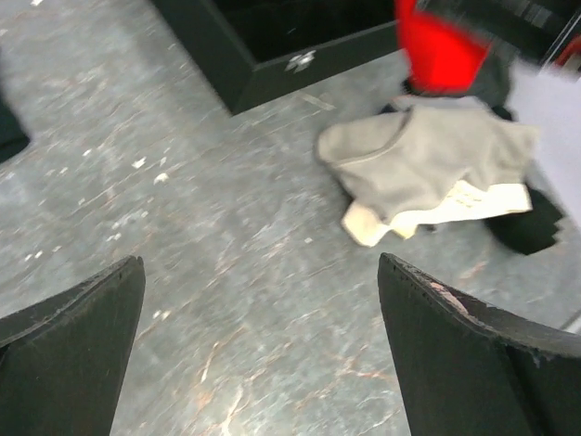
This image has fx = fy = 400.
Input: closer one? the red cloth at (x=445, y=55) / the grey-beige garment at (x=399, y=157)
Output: red cloth
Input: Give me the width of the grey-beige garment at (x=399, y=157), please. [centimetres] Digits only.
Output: 11.3
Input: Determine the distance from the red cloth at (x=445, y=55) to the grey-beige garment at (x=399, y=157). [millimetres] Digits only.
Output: 201
